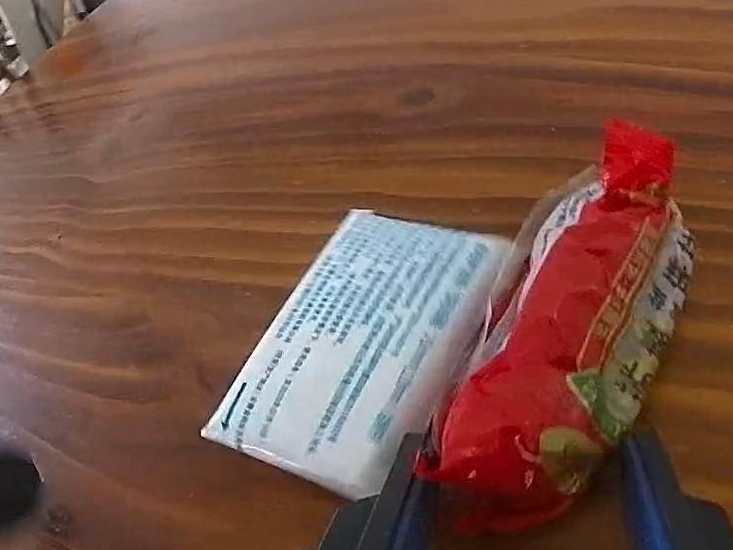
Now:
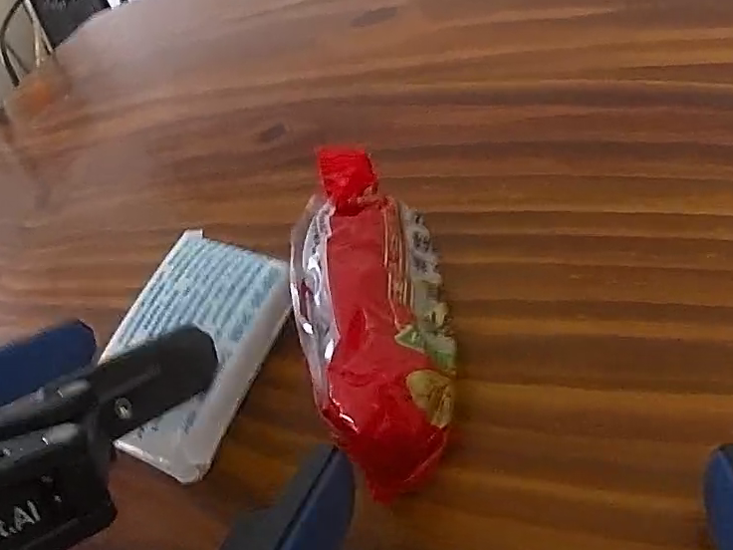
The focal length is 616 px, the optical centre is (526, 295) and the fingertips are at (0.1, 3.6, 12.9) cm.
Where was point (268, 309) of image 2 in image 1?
[477, 290]
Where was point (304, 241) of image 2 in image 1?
[543, 222]
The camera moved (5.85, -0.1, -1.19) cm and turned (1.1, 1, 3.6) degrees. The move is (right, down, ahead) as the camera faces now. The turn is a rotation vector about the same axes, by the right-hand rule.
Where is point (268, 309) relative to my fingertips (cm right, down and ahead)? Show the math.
Match in image 1: (477, 290)
Lens distortion: too large to triangulate
Depth by eye: about 16.4 cm
Right of the camera: about -7.3 cm
Down from the camera: about 0.4 cm
From the fingertips = (right, down, depth) - fingertips = (-7.3, 0.4, 16.4) - (0.1, 3.6, 12.9) = (-7.4, -3.2, 3.5) cm
Would the fingertips close on that exact spot? no
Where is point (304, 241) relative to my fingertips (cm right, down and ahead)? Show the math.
Match in image 1: (543, 222)
Lens distortion: small
Without the rotation = (543, 222) rotated by (-1.1, -1, -3.6) degrees = (528, 233)
Shift in x = 528 - 304 = 224 px
Pixels from centre = 528 - 526 = 2 px
Depth = (focal length * move right - pixels from centre * move ahead) / shift = (616 * 5.85 - 2 * (-1.19)) / 224 = (3603.6 - (-2.38)) / 224 = 3605.98 / 224 = 16.1 cm
Right of the camera: about -6.1 cm
Down from the camera: about -1.5 cm
From the fingertips = (right, down, depth) - fingertips = (-6.1, -1.5, 16.1) - (0.1, 3.6, 12.9) = (-6.2, -5.1, 3.2) cm
Would the fingertips close on that exact spot? no
